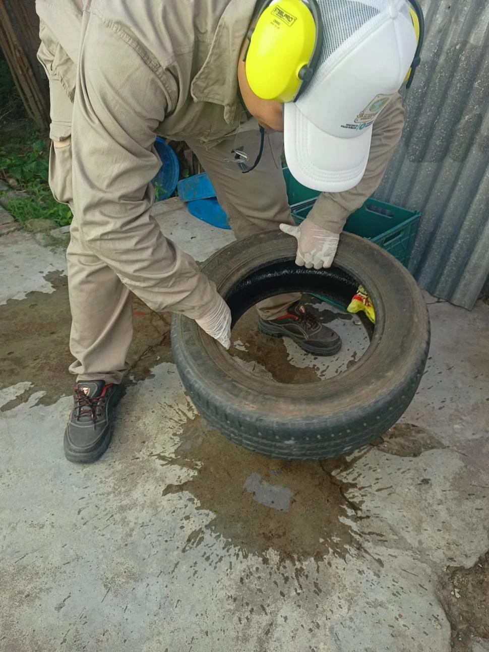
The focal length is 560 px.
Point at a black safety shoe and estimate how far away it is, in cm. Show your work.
Pixel: (303, 331)
Edges: (260, 317), (340, 345)
Size in pixels = sqrt((340 - 260)^2 + (345 - 317)^2) = 85 px
Real size ≈ 24.8 cm
Distance from the camera = focal length * real size / size in pixels = 560 * 24.8 / 85 = 163.4 cm
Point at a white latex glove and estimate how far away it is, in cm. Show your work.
Pixel: (313, 244)
Edges: (280, 224), (331, 260)
Size in pixels = sqrt((331 - 280)^2 + (260 - 224)^2) = 62 px
Real size ≈ 15.2 cm
Distance from the camera = focal length * real size / size in pixels = 560 * 15.2 / 62 = 137.3 cm
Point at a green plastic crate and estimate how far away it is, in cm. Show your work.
Pixel: (377, 226)
Edges: (291, 206), (415, 235)
Size in pixels = sqrt((415 - 291)^2 + (235 - 206)^2) = 127 px
Real size ≈ 41.0 cm
Distance from the camera = focal length * real size / size in pixels = 560 * 41.0 / 127 = 180.8 cm
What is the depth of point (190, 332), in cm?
124.9
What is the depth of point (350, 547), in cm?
123.3
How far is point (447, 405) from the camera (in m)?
1.48
